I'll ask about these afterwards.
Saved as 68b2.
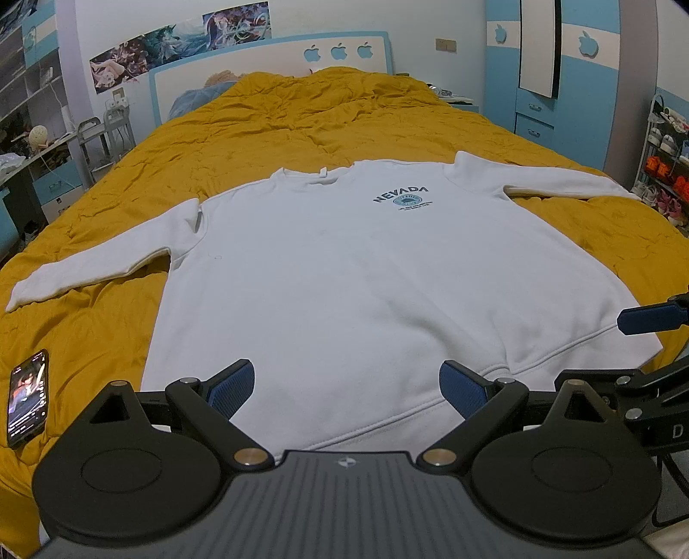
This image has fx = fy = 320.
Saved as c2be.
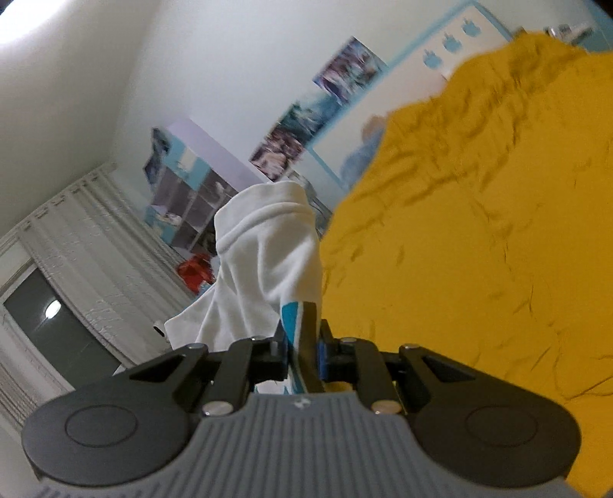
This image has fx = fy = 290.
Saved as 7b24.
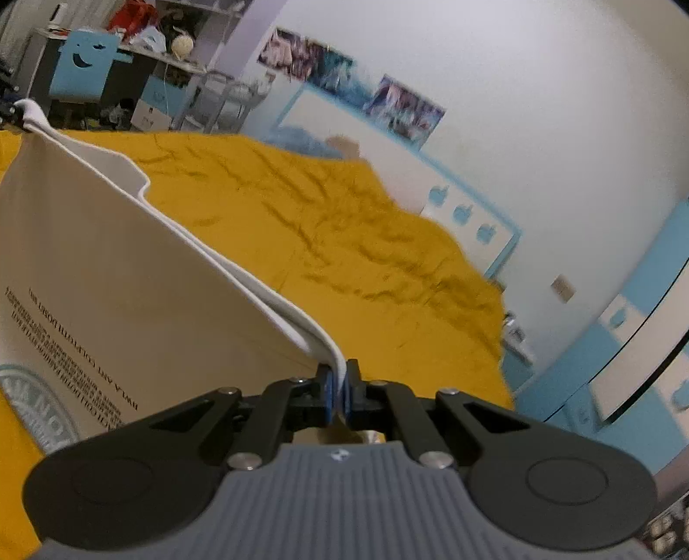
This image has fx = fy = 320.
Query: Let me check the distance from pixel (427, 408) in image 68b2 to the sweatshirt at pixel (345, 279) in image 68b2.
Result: 0.15 metres
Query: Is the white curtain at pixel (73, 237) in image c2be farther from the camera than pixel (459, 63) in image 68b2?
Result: yes
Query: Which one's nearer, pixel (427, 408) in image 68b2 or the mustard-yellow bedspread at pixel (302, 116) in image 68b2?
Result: pixel (427, 408) in image 68b2
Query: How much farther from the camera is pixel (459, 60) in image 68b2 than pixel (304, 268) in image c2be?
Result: 1.70 metres
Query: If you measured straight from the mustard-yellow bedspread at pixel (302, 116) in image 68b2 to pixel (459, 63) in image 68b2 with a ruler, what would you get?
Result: 1.54 metres
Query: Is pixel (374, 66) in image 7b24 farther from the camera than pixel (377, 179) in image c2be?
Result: yes
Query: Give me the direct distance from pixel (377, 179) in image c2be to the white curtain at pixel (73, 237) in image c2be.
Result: 2.84 metres
